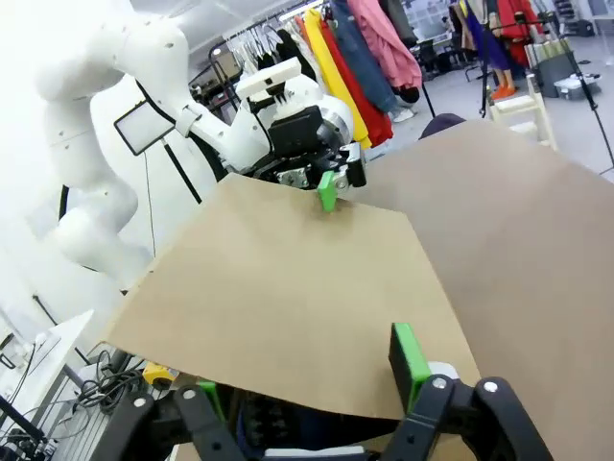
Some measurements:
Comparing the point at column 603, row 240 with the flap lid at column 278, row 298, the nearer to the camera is the flap lid at column 278, row 298.
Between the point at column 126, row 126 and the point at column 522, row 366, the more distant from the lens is the point at column 126, row 126.
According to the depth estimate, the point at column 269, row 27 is 1628mm from the camera.
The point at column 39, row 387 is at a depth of 687mm.
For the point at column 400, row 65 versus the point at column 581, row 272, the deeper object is the point at column 400, row 65.
